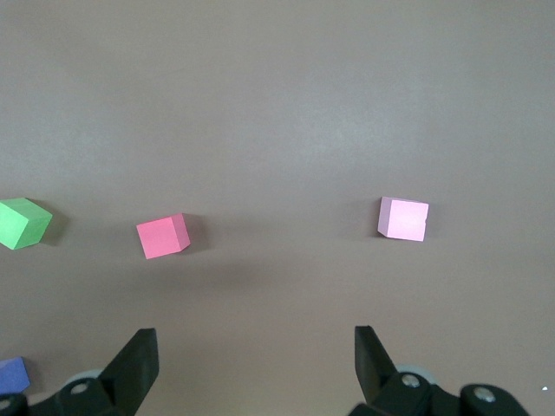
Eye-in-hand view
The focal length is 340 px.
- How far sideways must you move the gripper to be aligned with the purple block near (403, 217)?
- 0.212 m to the right
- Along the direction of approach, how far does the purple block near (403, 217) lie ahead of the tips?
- ~0.373 m
